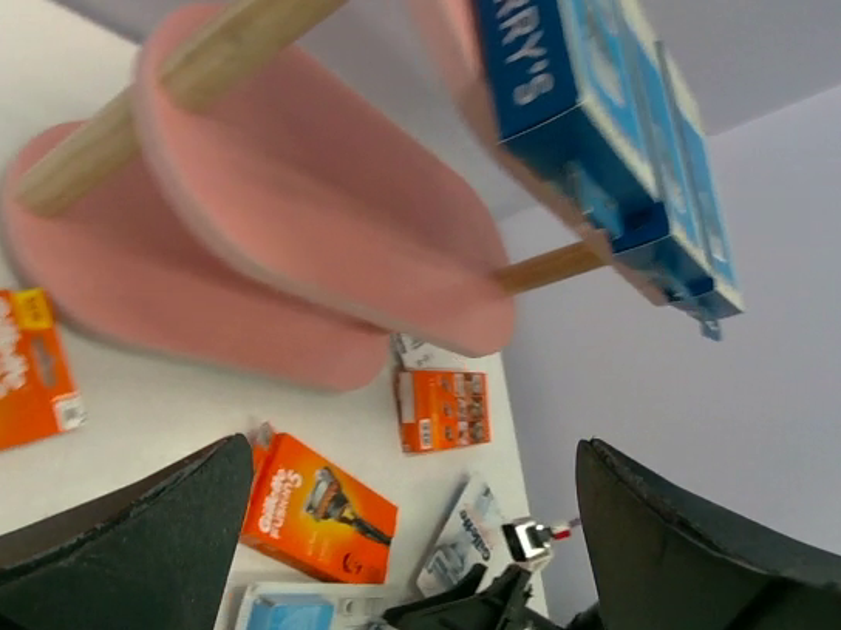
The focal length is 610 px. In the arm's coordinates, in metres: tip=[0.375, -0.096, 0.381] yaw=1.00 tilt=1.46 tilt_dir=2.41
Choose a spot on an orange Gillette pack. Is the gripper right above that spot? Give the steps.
Orange Gillette pack: pixel (11, 394)
Spot straight below the gripper: left of the picture
Offset right in the picture ≈ 0.010 m
Offset up in the picture ≈ 0.107 m
Picture right, in the arm's axes = (cos(yaw), sin(yaw)) = (cos(1.00), sin(1.00)) = (0.540, 0.841)
Picture up, in the arm's axes = (-sin(yaw), cos(yaw)) = (-0.841, 0.540)
Move = offset right × picture right + offset up × picture up = 0.010 × (0.540, 0.841) + 0.107 × (-0.841, 0.540) = (-0.085, 0.066) m
Target = tip + move = (0.375, -0.096) + (-0.085, 0.066) = (0.290, -0.030) m
Distance to move = √((-0.085)² + 0.066²) = 0.108 m
Lined up (within 0.02 m)? 0.108 ≥ 0.02, so no
